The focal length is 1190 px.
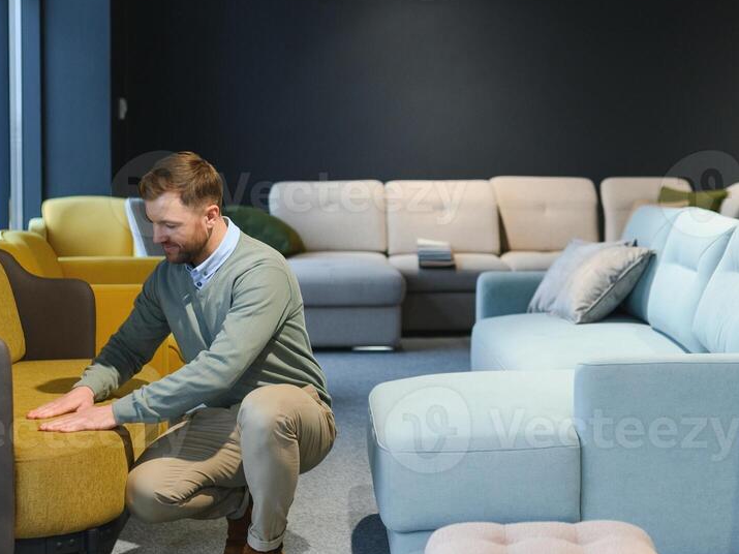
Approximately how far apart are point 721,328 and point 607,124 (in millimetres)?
5331

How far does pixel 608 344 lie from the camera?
4.18m

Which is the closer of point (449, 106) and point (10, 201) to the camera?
point (10, 201)

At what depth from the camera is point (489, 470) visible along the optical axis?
9.92ft

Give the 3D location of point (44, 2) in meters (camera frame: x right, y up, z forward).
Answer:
(-1.99, 1.70, 7.54)

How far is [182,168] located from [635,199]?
5.53 metres

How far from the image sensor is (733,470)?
3.04 m

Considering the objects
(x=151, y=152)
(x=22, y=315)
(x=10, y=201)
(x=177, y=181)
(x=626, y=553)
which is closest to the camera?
(x=626, y=553)

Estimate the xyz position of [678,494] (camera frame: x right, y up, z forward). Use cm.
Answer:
(80, -57, 305)

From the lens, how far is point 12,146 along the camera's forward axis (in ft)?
24.1

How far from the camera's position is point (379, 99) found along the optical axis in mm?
8568

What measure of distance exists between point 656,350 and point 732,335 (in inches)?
23.1

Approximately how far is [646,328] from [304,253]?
3487 mm

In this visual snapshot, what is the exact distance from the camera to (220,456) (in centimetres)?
308

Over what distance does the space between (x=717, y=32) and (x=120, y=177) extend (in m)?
4.42

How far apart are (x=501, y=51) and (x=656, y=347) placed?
487 cm

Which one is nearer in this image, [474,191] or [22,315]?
[22,315]

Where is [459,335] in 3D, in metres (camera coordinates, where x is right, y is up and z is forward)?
(0.57, -0.37, 7.45)

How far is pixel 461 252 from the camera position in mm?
7790

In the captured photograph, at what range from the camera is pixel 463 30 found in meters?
8.53

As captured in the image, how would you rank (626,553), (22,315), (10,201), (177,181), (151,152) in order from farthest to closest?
(151,152), (10,201), (22,315), (177,181), (626,553)

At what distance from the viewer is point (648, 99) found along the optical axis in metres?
8.69
